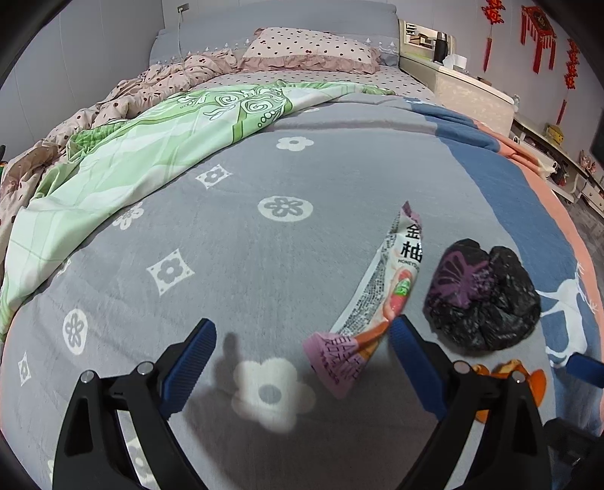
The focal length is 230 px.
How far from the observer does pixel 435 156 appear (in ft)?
0.813

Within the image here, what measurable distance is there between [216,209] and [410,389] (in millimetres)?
213

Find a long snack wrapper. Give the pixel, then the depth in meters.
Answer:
(389, 287), 0.131 meters

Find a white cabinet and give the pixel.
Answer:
(468, 87)

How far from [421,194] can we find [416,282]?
0.346 feet

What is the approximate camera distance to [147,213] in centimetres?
21.1

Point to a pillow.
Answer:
(310, 49)

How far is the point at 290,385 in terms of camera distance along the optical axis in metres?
0.116

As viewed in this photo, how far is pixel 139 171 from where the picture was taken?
9.82 inches

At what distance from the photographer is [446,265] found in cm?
12.5

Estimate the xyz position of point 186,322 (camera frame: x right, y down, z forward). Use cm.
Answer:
(-7.8, 4.4, 13.9)

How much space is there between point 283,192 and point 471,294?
0.580ft

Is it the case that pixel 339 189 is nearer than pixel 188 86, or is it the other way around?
pixel 339 189

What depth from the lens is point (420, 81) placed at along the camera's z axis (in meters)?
0.788

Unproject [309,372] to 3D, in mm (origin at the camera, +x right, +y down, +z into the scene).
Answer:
(4, 66, 120)

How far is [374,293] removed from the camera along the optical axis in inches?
5.51

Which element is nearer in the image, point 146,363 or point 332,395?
point 146,363

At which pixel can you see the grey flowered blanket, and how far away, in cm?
(264,241), 17.6 cm

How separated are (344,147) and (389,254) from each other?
179 millimetres

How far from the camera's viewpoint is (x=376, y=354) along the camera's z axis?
0.408 feet

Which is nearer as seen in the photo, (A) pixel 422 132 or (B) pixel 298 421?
(B) pixel 298 421

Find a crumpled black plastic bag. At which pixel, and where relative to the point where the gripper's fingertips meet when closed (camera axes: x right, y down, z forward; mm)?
(483, 298), offset (101, -12, -32)

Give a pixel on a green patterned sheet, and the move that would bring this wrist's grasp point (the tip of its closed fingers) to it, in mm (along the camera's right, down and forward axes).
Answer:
(132,162), offset (-265, -183, 139)
